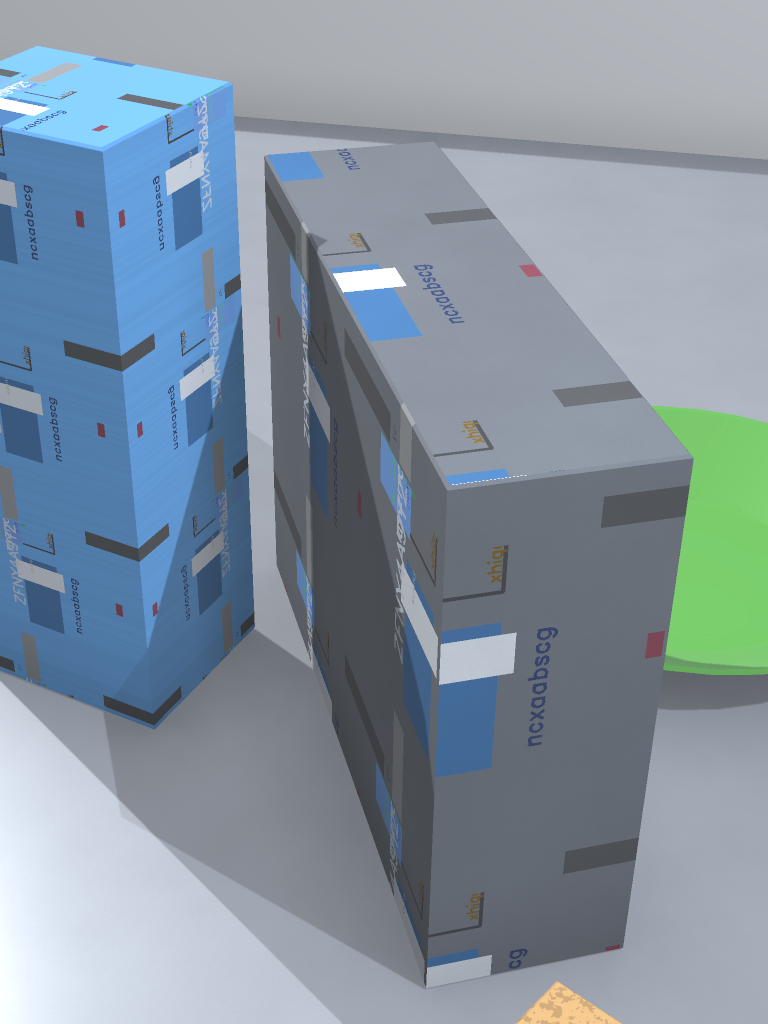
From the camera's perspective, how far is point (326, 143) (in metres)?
0.99

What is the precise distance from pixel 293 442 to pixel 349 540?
0.267 ft

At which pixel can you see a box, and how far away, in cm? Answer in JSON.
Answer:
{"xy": [468, 554], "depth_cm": 35.2}

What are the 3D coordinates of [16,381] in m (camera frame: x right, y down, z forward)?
(-0.111, -0.039, 0.468)

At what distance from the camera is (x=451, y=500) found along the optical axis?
343mm

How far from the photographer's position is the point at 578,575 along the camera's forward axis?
364mm

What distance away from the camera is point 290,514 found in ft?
1.81

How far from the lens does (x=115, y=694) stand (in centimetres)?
52.0

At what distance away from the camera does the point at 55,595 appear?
0.51m

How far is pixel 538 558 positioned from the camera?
14.10 inches

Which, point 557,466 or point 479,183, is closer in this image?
point 557,466

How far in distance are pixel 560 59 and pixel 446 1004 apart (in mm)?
690

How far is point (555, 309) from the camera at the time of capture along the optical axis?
41.6cm

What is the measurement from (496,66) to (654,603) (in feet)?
2.22

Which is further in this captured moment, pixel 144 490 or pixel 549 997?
pixel 144 490

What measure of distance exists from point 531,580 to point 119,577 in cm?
17.5

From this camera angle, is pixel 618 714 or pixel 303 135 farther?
pixel 303 135

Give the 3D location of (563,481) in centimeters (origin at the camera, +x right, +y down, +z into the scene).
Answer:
(4.0, -0.7, 34.8)
